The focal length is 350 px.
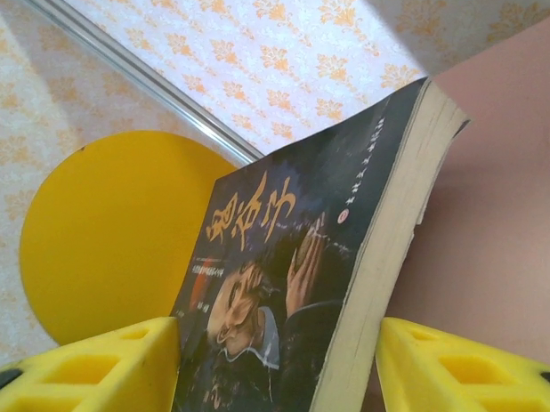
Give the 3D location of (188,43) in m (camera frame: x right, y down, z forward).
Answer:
(-0.146, -0.274, 0.582)

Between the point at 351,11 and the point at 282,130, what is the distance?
1.028 feet

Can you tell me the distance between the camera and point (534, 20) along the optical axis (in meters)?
0.328

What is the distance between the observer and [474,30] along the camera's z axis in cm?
36.0

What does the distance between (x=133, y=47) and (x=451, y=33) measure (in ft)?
1.829

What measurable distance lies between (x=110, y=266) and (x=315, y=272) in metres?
0.207

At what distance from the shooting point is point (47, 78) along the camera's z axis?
0.629m

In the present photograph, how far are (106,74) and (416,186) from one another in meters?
0.736

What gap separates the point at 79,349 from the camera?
72mm

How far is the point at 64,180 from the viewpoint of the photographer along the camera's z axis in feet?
0.843

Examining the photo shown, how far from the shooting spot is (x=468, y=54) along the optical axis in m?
0.387

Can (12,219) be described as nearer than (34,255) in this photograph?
No

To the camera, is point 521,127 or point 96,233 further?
point 96,233

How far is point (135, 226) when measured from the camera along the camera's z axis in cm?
27.8

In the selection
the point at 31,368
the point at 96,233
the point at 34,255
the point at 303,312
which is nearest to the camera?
the point at 31,368

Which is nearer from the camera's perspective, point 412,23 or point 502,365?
point 502,365

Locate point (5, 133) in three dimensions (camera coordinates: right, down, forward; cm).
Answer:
(-46.0, -12.3, 59.2)

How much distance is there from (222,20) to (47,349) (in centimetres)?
61.9

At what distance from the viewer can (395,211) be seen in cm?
9.6

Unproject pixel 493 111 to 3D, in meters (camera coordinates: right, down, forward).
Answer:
(0.091, -0.039, 0.142)

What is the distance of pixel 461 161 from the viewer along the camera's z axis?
142mm

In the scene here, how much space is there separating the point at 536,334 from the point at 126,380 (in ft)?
0.332

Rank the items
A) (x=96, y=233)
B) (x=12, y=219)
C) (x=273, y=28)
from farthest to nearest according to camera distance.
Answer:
(x=12, y=219) > (x=273, y=28) > (x=96, y=233)
